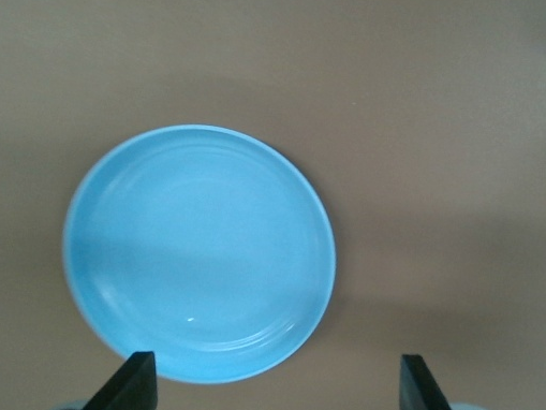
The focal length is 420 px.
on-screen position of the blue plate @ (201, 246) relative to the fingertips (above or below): above
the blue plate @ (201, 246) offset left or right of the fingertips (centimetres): left by 7.2
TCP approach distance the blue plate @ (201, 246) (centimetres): 16.3
